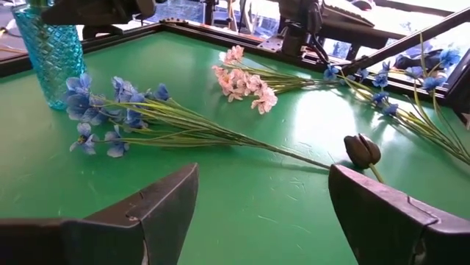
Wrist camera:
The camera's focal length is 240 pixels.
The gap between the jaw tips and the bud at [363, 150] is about 22.7 centimeters.
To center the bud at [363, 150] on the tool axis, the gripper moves 14.2 centimeters to the right and 6.1 centimeters down.
